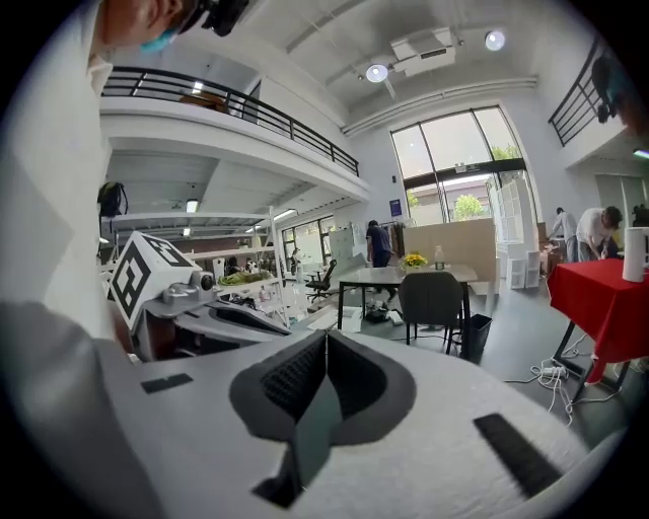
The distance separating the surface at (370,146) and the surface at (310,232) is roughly 12 ft.
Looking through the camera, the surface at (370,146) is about 13 ft away.
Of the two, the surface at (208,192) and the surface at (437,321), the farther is the surface at (208,192).
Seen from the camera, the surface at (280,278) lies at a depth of 7 ft.
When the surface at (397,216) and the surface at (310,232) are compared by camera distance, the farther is the surface at (310,232).
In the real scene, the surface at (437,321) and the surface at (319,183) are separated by 10 ft, point to point.
